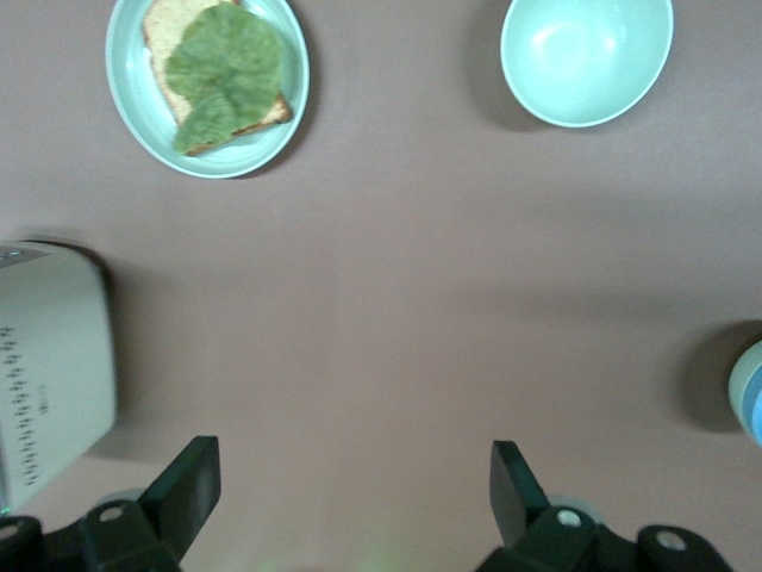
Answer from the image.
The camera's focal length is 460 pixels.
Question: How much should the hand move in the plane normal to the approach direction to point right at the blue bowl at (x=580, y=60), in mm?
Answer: 189 mm right; 250 mm up

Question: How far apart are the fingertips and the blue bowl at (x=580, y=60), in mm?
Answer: 418 mm

